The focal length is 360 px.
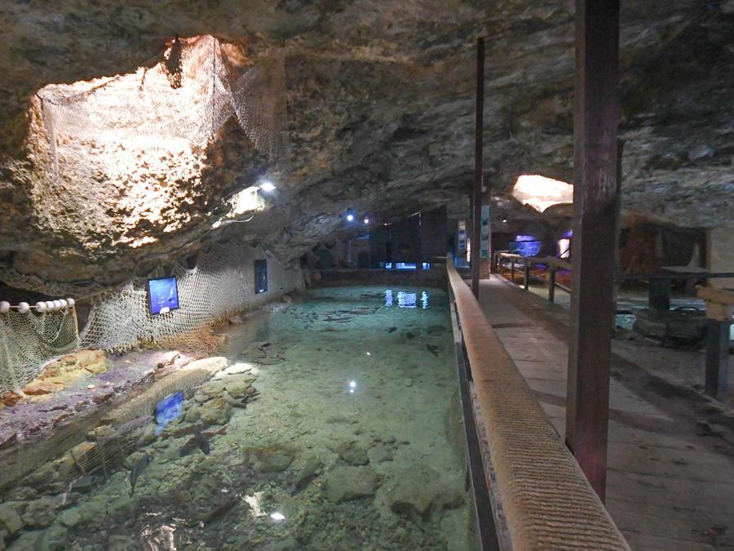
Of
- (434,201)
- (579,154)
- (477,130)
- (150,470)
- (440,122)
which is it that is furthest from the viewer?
(434,201)

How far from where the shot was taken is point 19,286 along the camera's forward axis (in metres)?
4.76

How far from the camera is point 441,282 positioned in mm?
17255

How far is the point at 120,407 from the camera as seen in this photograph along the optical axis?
4.69 m

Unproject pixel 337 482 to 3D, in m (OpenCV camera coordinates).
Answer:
(-0.33, 2.08, 3.60)

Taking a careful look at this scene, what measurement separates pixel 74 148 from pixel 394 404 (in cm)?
550

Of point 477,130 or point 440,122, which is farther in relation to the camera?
point 440,122

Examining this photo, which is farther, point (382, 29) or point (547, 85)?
point (547, 85)

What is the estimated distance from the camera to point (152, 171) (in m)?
4.80

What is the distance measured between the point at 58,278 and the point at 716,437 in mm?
7821

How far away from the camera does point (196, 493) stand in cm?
328

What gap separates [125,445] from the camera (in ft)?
12.8

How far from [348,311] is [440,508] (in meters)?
8.66

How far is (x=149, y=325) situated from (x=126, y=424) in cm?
315

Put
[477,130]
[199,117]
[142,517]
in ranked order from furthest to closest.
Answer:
[477,130], [199,117], [142,517]

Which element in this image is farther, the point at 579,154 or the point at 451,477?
the point at 451,477

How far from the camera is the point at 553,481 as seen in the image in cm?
113

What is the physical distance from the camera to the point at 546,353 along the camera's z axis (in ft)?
14.9

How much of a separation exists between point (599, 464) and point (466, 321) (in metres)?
1.55

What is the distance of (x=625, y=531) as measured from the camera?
6.17 ft

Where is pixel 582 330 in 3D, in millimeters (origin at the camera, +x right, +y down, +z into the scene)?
(846, 220, 1583)

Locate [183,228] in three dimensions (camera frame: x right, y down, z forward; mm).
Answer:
(-3220, -809, 5877)

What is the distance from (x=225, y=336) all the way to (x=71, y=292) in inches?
138
